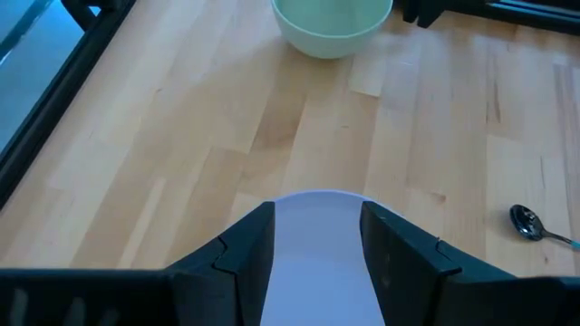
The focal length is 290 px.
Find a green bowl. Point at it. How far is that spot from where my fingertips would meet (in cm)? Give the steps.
Where the fingertips would meet: at (319, 217), depth ~ 11.0 cm
Green bowl: at (329, 27), depth ~ 44.3 cm
Forward = object depth - fingertip depth = 44.3 - 11.0 = 33.3 cm
Right of the fingertips ~ 4.5 cm
Down from the fingertips ~ -23.0 cm
Straight-line distance = sqrt(forward**2 + right**2 + down**2) = sqrt(33.3**2 + 4.5**2 + (-23.0)**2) = 40.7 cm
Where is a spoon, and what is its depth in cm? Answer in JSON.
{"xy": [526, 221], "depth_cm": 32.8}
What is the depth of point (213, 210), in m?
0.331
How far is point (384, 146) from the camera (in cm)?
36.9
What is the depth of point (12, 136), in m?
0.353
